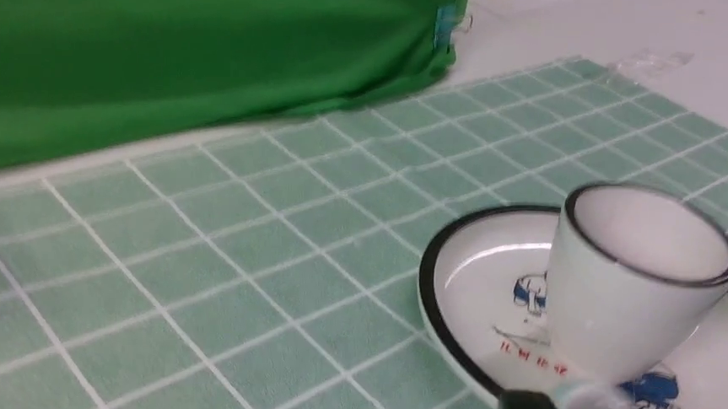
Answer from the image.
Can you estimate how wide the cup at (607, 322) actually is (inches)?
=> roughly 2.9 in
